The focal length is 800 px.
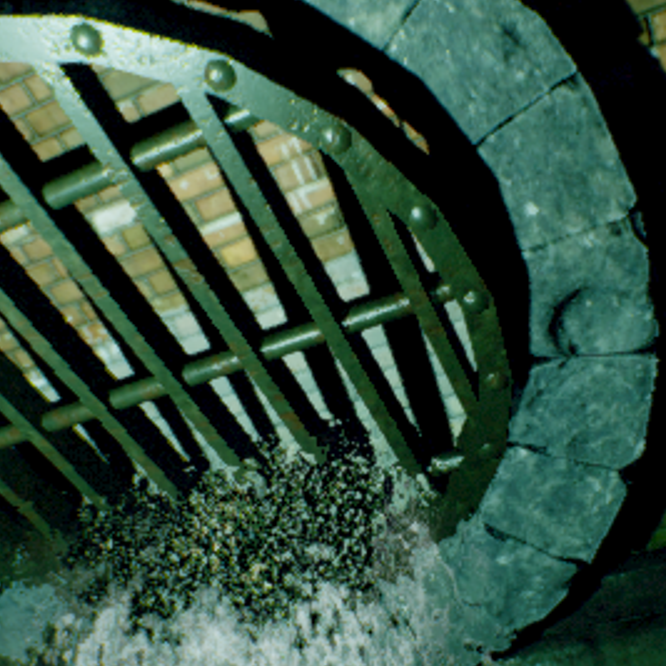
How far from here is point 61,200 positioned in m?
2.39

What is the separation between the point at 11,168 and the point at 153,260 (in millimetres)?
743

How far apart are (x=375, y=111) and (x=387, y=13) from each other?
247 mm

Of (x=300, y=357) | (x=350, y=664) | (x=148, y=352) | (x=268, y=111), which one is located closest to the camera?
(x=268, y=111)

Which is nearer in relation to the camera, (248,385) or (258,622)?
(248,385)

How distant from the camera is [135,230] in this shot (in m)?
2.95

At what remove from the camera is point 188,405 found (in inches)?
109

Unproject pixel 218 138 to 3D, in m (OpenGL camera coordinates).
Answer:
(-0.29, 0.50, -2.19)

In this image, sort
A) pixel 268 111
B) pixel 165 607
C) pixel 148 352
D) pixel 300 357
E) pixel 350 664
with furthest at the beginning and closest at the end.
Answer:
pixel 165 607 → pixel 350 664 → pixel 300 357 → pixel 148 352 → pixel 268 111

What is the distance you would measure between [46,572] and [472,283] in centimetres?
231

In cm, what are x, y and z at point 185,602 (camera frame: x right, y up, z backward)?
(-63, -119, -348)

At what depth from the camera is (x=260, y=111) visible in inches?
81.8

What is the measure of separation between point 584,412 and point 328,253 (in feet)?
3.43

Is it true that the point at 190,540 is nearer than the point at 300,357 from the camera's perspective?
No

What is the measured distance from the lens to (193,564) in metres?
3.49

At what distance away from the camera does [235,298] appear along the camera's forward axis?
2618 mm

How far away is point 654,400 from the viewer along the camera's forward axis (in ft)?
9.30

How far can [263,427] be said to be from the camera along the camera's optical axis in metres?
3.22

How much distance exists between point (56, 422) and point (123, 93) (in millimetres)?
1162

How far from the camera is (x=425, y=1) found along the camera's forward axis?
2169 millimetres

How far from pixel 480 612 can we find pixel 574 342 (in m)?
1.20

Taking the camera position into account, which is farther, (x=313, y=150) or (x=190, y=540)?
(x=190, y=540)

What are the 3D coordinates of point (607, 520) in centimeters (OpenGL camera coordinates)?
(99, -67, -273)
